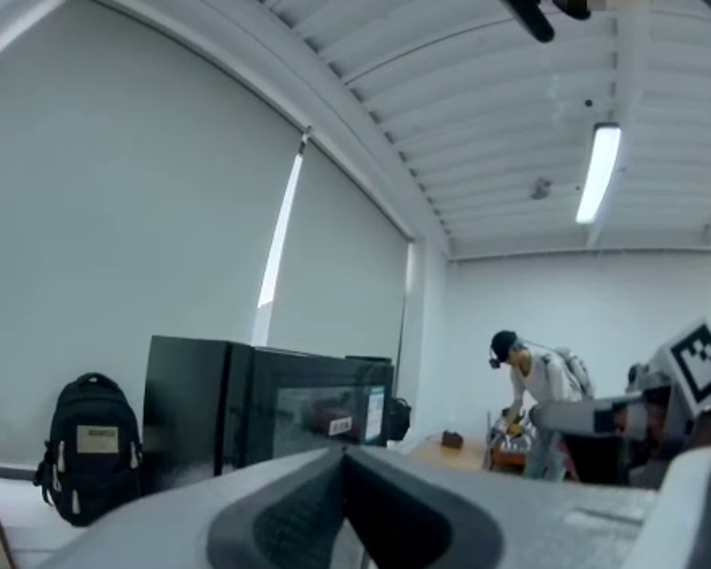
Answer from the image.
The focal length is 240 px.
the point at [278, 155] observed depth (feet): 4.6
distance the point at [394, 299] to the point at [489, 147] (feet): 5.4
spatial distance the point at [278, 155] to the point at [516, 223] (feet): 9.3
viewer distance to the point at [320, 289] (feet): 5.2
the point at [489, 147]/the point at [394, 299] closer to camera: point at [489, 147]
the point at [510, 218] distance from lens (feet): 9.1
